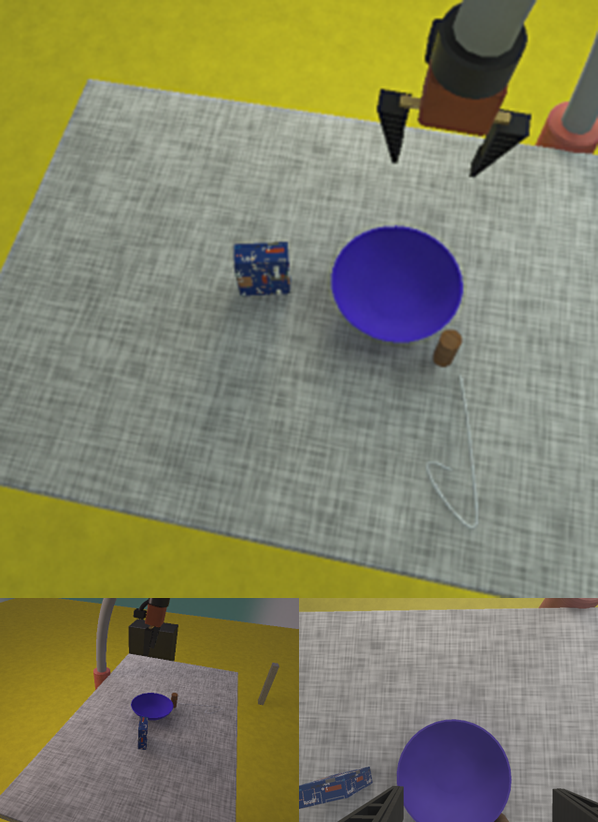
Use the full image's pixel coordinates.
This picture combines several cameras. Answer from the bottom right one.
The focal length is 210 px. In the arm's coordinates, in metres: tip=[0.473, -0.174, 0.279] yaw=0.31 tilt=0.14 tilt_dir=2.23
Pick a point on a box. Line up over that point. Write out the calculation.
Box: at (332, 788)
Where the gripper would land: (460, 756)
Error right in the picture ≈ -0.175 m
Error up in the picture ≈ -0.036 m
Picture right, in the arm's axes = (cos(yaw), sin(yaw)) = (cos(0.31), sin(0.31)) = (0.952, 0.305)
Picture up, in the arm's axes = (-sin(yaw), cos(yaw)) = (-0.305, 0.952)
Move = error right · picture right + error up · picture up = -0.175 · (0.952, 0.305) + (-0.036) · (-0.305, 0.952) = (-0.156, -0.088) m
Target = tip + move = (0.473, -0.174) + (-0.156, -0.088) = (0.317, -0.262) m
Length of the move = √((-0.156)² + (-0.088)²) = 0.179 m
Lined up before the move (within 0.02 m)? 0.179 ≥ 0.02, so no
